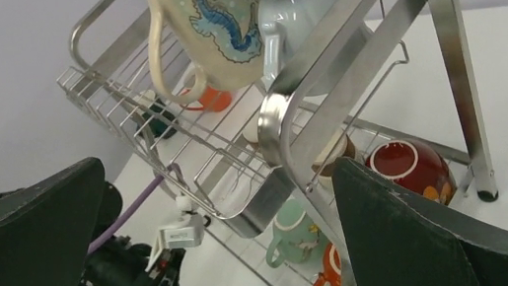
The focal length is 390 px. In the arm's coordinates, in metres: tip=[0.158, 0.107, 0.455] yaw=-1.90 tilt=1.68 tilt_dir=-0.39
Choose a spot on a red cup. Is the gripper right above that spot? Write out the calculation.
Red cup: at (409, 163)
Spot straight below the gripper: below the image
Error right in the image ≈ 0.072 m
Error up in the image ≈ 0.194 m
Image right, in the arm's axes = (cos(yaw), sin(yaw)) = (cos(-1.90), sin(-1.90)) = (-0.323, -0.946)
Image up, in the arm's axes = (-sin(yaw), cos(yaw)) = (0.946, -0.323)
Move = error right × image right + error up × image up = 0.072 × (-0.323, -0.946) + 0.194 × (0.946, -0.323) = (0.160, -0.131) m
Goal = tip + move = (0.158, 0.107) + (0.160, -0.131) = (0.318, -0.024) m
Distance to move = √(0.160² + (-0.131)²) = 0.207 m
Lined up (within 0.02 m)? 0.207 ≥ 0.02, so no
